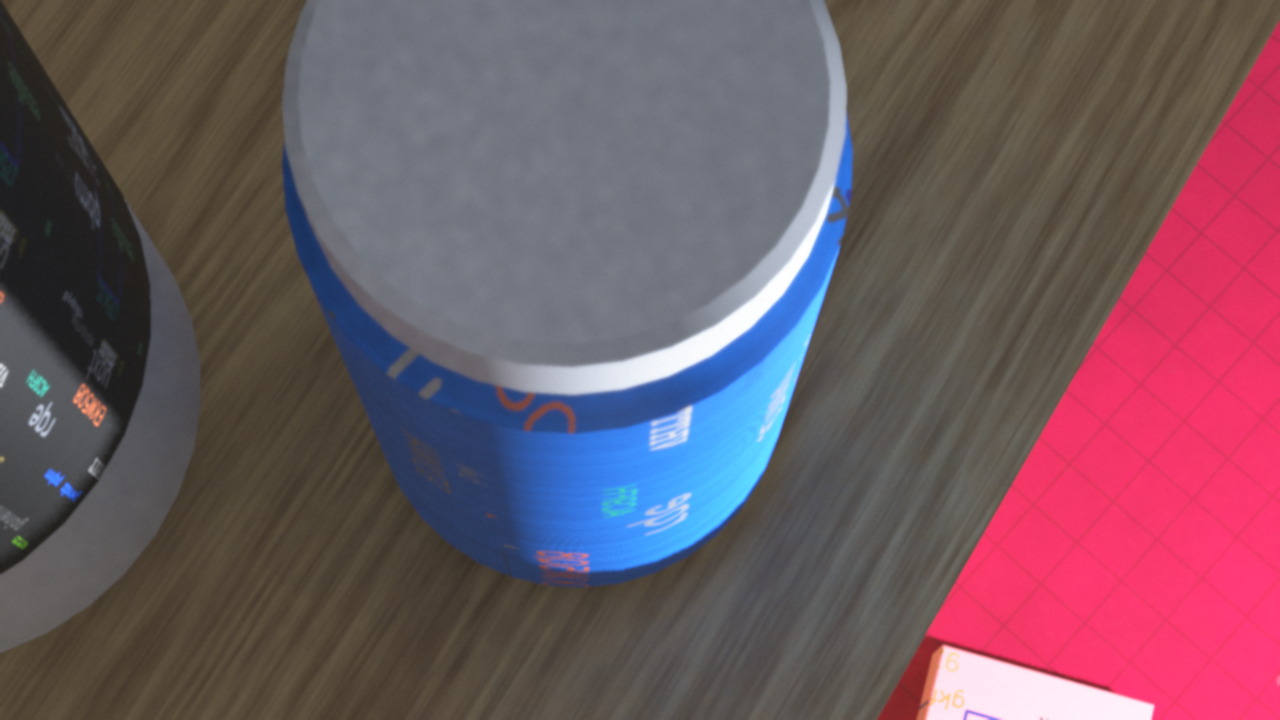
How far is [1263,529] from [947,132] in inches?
23.60

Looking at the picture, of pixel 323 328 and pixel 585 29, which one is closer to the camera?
pixel 585 29

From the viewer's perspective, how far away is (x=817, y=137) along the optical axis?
0.23 meters

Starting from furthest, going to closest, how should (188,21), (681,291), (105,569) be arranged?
1. (188,21)
2. (105,569)
3. (681,291)

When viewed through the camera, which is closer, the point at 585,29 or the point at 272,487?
the point at 585,29

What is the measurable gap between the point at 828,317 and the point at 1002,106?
0.05 m

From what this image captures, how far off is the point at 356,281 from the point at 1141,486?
0.74m

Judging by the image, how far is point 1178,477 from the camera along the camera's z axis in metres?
0.92

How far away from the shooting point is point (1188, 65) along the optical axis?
0.37 m

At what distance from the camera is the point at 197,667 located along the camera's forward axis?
33.6 cm

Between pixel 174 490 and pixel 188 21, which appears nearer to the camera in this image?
pixel 174 490

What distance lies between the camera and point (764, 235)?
0.732 feet

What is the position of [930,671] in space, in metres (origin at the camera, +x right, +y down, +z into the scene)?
(0.122, 0.131, 0.884)

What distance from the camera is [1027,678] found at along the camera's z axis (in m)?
0.86

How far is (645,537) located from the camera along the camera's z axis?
0.998ft

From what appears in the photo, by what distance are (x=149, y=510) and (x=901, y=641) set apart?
12.2 centimetres

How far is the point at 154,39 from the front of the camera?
0.37 meters

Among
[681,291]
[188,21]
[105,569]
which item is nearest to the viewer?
[681,291]

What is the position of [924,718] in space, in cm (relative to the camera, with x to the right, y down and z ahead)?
(11.6, 14.6, 85.9)

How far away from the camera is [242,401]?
348 millimetres

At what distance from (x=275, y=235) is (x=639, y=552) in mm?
90

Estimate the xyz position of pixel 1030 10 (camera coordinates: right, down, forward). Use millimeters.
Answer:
(69, -61, 370)

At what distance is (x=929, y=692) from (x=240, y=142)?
56.7 cm
